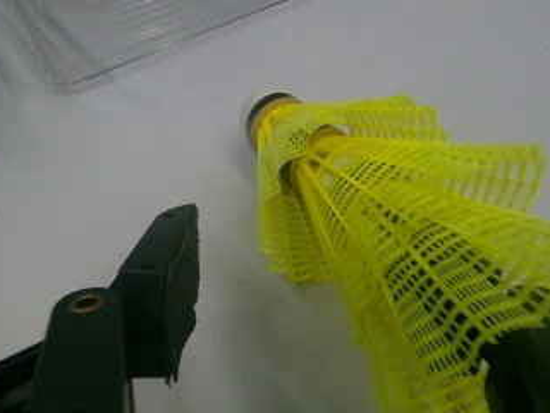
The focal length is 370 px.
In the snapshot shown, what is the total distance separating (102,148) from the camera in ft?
0.542

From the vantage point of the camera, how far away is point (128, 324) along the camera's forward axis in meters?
0.068

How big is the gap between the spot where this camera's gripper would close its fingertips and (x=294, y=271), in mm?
19

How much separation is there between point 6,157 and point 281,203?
131 millimetres

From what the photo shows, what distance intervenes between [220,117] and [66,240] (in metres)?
0.088

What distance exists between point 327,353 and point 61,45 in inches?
8.90

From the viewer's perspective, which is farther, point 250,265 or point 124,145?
point 124,145

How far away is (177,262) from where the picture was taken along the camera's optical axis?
0.077m

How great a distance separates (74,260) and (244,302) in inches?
2.48

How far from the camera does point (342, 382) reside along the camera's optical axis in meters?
0.108

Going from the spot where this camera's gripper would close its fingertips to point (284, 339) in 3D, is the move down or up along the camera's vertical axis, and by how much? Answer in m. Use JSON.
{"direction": "down", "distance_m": 0.034}

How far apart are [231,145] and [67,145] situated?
7.5 cm

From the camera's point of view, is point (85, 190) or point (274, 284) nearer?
point (274, 284)

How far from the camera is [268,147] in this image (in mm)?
117

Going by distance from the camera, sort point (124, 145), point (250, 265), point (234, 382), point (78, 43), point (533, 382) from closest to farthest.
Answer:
point (533, 382)
point (234, 382)
point (250, 265)
point (124, 145)
point (78, 43)

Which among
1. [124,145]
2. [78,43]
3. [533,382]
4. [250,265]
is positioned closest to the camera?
[533,382]

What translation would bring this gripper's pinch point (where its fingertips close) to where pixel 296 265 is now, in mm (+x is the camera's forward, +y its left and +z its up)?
(11, -4, -13)

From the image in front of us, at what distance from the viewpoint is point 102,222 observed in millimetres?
140

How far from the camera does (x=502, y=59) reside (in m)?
0.218

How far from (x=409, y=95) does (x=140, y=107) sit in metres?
0.137

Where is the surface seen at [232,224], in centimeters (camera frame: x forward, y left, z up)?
(14.1, 1.6, -0.7)

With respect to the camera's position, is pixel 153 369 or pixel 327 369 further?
pixel 327 369

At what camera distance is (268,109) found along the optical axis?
14.6 centimetres

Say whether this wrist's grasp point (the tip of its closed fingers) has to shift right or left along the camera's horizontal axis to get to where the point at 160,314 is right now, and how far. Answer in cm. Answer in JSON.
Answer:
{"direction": "left", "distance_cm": 2.5}

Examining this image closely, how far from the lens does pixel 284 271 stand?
4.98 inches

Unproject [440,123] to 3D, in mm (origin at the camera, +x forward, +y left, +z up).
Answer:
(181, -79, 40)

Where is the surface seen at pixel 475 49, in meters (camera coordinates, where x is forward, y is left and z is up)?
(0.225, -0.118, 0.093)
